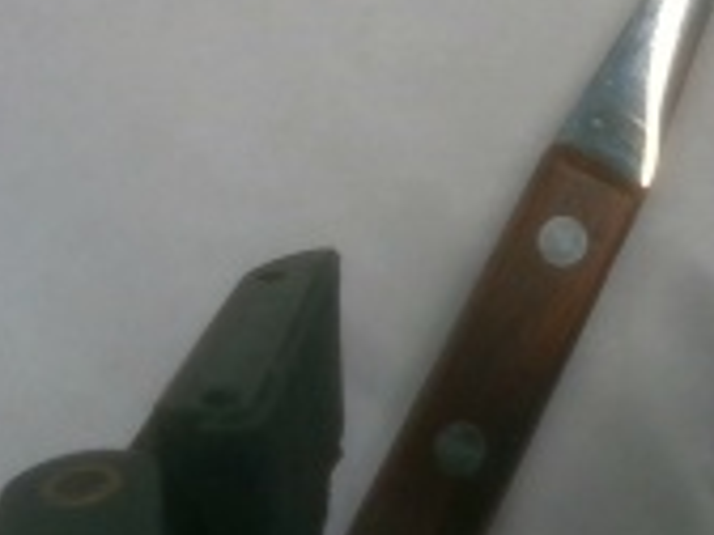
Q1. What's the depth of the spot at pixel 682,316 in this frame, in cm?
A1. Somewhere near 11.5cm.

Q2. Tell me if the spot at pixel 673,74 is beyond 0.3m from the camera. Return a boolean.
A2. False

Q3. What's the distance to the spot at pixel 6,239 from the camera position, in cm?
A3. Roughly 12.9cm from the viewpoint.

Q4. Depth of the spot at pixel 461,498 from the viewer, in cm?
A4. Around 10.9cm.

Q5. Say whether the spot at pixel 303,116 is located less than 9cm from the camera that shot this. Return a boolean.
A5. False

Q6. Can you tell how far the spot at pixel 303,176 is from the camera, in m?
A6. Somewhere near 0.123m.

